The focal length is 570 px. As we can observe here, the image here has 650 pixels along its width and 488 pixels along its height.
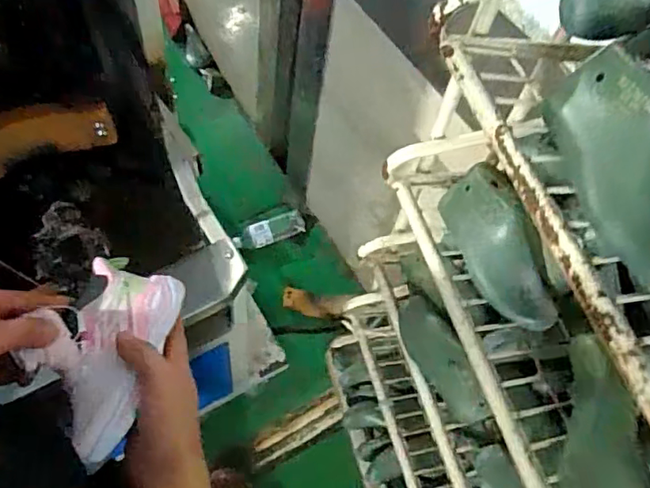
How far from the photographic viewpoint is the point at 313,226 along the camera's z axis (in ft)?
5.481

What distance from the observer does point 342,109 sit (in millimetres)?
1584

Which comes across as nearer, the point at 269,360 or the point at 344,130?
the point at 269,360

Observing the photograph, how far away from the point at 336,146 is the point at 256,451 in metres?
0.880

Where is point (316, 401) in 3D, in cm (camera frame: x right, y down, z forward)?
(-2.6, 40.3, 146.6)

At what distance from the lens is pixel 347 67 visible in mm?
1466

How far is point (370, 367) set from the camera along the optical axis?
102.3 cm

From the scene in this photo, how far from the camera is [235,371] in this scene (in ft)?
3.912

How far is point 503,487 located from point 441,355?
16.9 cm

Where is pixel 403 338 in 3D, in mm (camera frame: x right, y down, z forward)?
(106, 131, 801)

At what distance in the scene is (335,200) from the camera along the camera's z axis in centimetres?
184.9

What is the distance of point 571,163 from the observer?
44.4 cm

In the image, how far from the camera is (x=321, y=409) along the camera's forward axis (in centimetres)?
145.8

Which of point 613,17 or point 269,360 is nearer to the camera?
point 613,17

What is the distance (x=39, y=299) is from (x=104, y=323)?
6.0 centimetres

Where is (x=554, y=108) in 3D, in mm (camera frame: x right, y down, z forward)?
(179, -108, 464)

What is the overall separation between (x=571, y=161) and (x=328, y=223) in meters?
1.477

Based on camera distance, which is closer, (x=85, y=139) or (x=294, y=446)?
(x=85, y=139)

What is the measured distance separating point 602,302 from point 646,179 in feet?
0.288

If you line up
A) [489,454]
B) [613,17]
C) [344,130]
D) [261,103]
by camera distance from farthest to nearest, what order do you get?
1. [261,103]
2. [344,130]
3. [489,454]
4. [613,17]

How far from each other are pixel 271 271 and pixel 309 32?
0.681m

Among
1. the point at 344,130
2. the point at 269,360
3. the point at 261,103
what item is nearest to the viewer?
the point at 269,360

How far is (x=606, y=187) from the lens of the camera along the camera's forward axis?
41.3 cm
